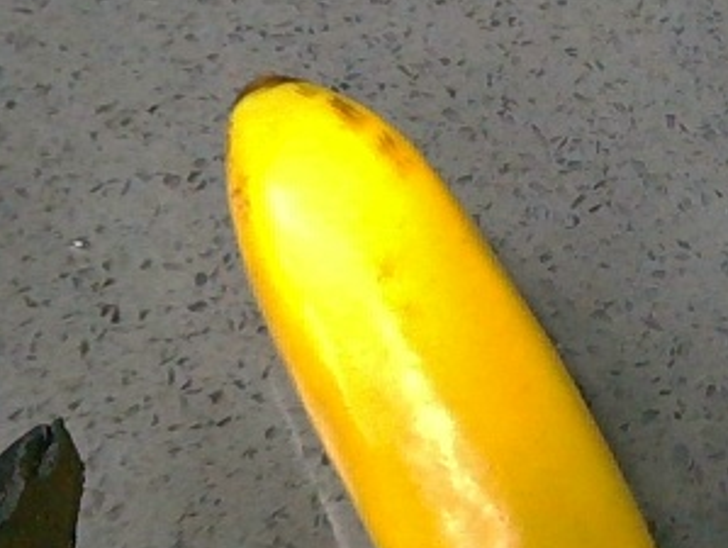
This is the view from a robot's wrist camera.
Q: From the camera, how far is the banana located at x=473, y=466 in inches?
A: 4.9 in
Q: How long would a straight line from pixel x=471, y=437 to pixel x=549, y=446 be in inches?
A: 0.4 in
Q: Please estimate how far the banana located at x=473, y=466 lies from pixel x=152, y=135. I need it in inches.
A: 3.6 in
Q: Guess how far pixel x=57, y=308 is from the lens. I need it in inches.
A: 6.6 in
Q: Please tell me whether pixel x=466, y=232 or pixel x=152, y=135 is farther from the camera.
A: pixel x=152, y=135
Q: What depth would a depth sensor at the camera report for pixel x=471, y=437 in inches?
A: 4.9 in
Q: Looking at this photo, is pixel x=96, y=227 or pixel x=549, y=446 farther from where the picture was taken?
A: pixel x=96, y=227
